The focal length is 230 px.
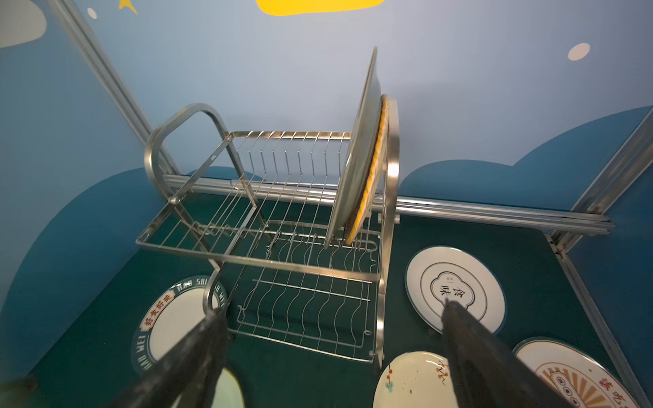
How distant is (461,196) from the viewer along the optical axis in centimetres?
61.0

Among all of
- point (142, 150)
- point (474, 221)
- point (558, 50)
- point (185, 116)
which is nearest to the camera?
point (185, 116)

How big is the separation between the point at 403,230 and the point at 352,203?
47.5cm

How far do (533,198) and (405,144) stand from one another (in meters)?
0.342

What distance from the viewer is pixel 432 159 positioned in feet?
1.838

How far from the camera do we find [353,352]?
0.456 metres

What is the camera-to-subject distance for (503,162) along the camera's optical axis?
525 millimetres

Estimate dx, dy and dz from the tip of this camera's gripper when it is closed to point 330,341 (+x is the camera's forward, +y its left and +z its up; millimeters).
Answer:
(375, -7, -237)

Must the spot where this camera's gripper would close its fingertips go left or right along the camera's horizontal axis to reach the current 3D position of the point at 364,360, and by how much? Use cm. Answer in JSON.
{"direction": "right", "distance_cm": 7.1}

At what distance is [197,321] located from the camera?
530 mm

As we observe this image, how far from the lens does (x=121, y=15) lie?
0.507 m

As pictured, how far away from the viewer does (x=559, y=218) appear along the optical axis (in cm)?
53.4

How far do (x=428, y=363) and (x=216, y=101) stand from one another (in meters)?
0.718

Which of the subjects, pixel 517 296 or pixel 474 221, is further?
pixel 474 221

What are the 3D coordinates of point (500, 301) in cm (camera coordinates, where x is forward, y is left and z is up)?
(48.5, -36.8, -21.9)

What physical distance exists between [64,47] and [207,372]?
32.20 inches

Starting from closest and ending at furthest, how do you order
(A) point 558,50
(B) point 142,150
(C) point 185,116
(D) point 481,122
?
(C) point 185,116 → (A) point 558,50 → (D) point 481,122 → (B) point 142,150

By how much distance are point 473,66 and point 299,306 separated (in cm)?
58.0

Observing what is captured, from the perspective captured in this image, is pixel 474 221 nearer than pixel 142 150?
Yes

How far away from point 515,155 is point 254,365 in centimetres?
69.4

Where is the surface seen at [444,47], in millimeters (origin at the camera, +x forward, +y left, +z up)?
(413, -213, 241)

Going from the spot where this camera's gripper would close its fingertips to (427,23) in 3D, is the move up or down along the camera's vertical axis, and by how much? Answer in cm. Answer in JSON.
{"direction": "up", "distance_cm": 32.1}

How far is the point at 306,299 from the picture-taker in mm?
539

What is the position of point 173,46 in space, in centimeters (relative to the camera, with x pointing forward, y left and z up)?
(52.6, 35.2, 31.0)

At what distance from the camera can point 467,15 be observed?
0.378m

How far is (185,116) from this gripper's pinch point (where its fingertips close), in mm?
367

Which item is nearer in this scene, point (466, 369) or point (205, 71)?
point (466, 369)
